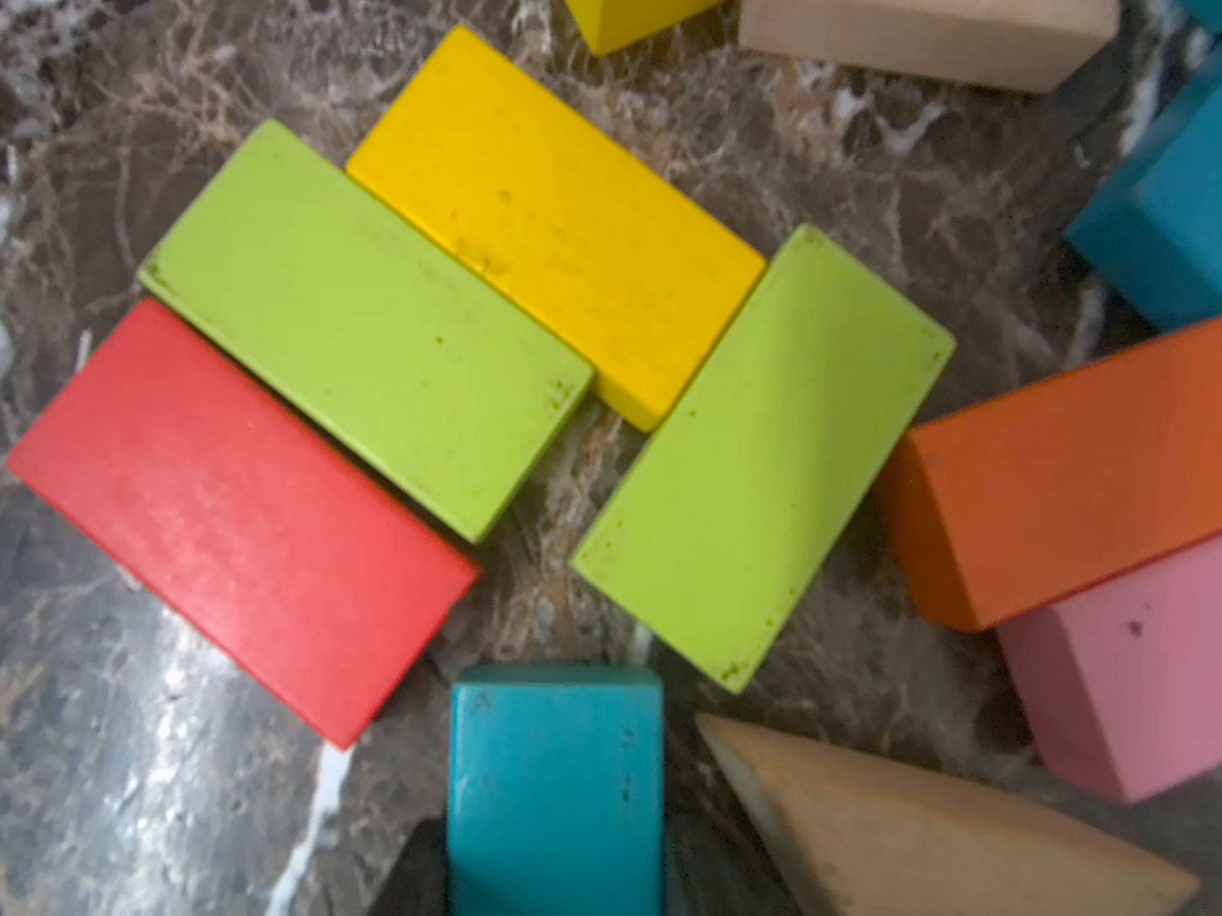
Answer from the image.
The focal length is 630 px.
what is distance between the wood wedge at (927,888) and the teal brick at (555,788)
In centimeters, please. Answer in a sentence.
The 3D distance between the wood wedge at (927,888) and the teal brick at (555,788) comes to 4.5 centimeters.
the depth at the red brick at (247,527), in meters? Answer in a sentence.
The distance between the lens and the red brick at (247,527) is 0.087 meters.
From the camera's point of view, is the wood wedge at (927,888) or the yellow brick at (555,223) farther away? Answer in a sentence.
Checking the yellow brick at (555,223) against the wood wedge at (927,888), the farther from the camera turns out to be the yellow brick.
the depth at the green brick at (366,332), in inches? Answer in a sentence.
In this image, the depth of the green brick at (366,332) is roughly 3.6 inches.
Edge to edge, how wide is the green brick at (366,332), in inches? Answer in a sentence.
A gripper closing on the green brick at (366,332) needs an opening of about 1.2 inches.
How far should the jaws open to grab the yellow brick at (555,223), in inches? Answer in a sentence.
Measured across, the yellow brick at (555,223) comes to 1.1 inches.
